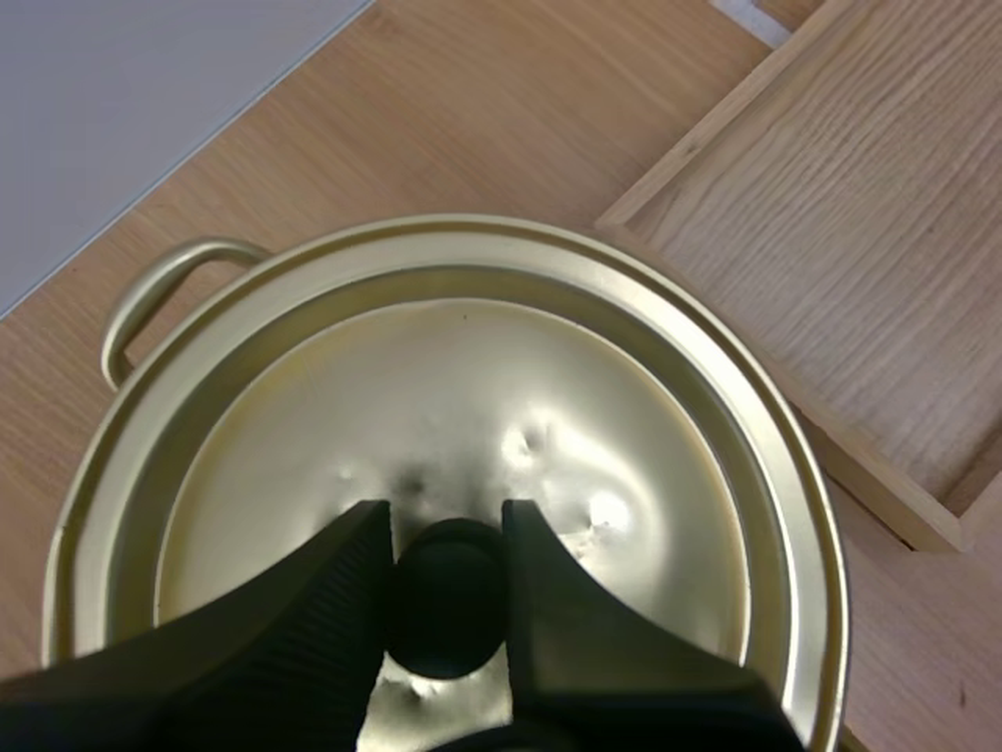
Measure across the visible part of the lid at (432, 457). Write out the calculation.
Physical size ≈ 16.7 cm
Endpoints: (105, 420), (826, 502)
Size in the image = √((826 − 105)² + (502 − 420)²) = 726 px
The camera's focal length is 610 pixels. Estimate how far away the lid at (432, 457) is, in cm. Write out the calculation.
Depth = focal length × physical size / size in the image = 610 × 16.7 / 726 = 14.0 cm
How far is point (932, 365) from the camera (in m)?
0.217
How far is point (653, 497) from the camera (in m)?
0.145
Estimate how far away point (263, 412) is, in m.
0.146
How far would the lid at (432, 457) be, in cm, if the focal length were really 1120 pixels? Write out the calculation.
Depth = focal length × physical size / size in the image = 1120 × 16.7 / 726 = 25.8 cm
